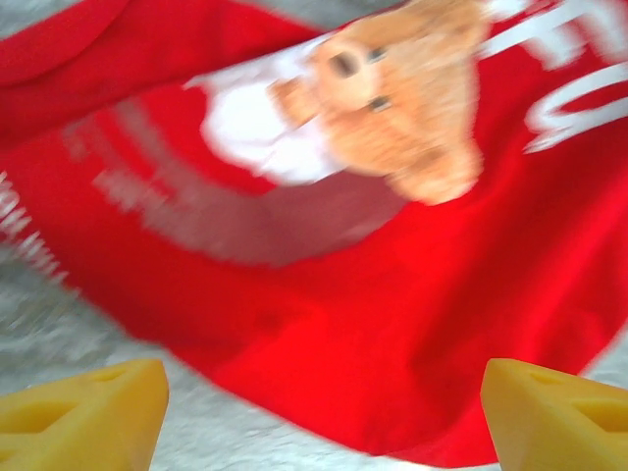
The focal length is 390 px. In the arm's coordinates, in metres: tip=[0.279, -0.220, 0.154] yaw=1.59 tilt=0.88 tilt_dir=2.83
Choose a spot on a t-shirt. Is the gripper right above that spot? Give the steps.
T-shirt: pixel (392, 314)
Going straight down, the gripper lands at: (238, 383)
Gap right in the picture ≈ 0.083 m
Gap up in the picture ≈ 0.037 m
Picture right, in the arm's axes = (cos(yaw), sin(yaw)) = (cos(1.59), sin(1.59)) = (-0.019, 1.000)
Picture up, in the arm's axes = (-sin(yaw), cos(yaw)) = (-1.000, -0.019)
Move = gap right × picture right + gap up × picture up = 0.083 × (-0.019, 1.000) + 0.037 × (-1.000, -0.019) = (-0.039, 0.082) m
New position = tip + move = (0.279, -0.220) + (-0.039, 0.082) = (0.240, -0.138) m
Length of the move = √((-0.039)² + 0.082²) = 0.091 m
Lined up (within 0.02 m)? 0.091 ≥ 0.02, so no
